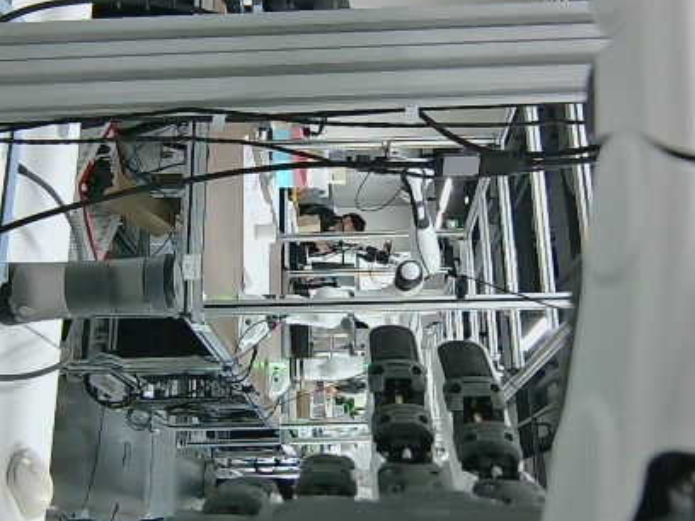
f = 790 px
When you look at this picture and think about how far things are from the camera, which would you say is nearer, the point at 474,390 or the point at 680,344? -> The point at 680,344, by the look of it.
When you look at this picture and think about how far things are from the camera, which would you say is nearer, the point at 465,482 or the point at 653,172? -> The point at 653,172, by the look of it.
I need to know if the point at 551,520 is closer than 5cm to the camera. (yes/no) -> no
What's the z-distance of the point at 622,394 from the camera? -> It's roughly 8.0cm from the lens.
What's the straight distance from the point at 680,344 over to the point at 551,520? -> The distance is about 2.6cm.
